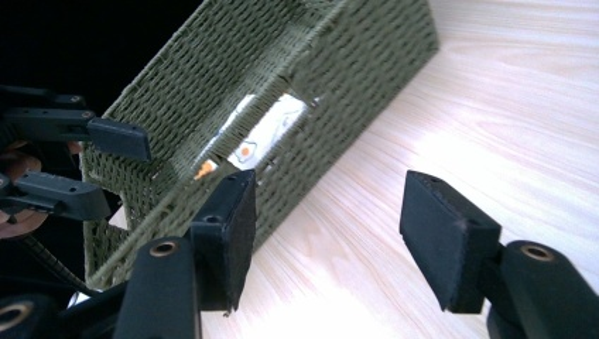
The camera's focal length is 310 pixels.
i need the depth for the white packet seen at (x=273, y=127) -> It's about 349 mm away.
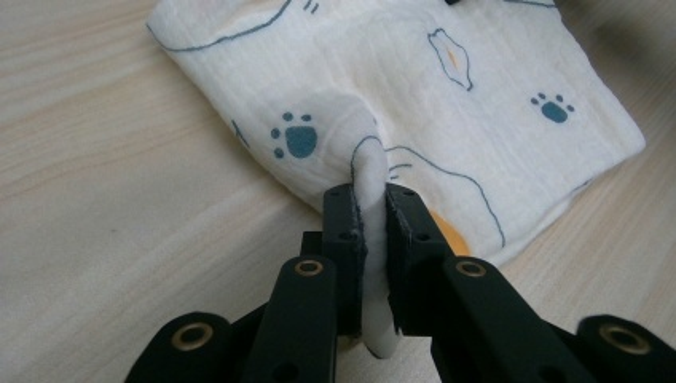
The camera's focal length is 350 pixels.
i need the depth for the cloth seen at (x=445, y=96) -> It's about 106 mm away.
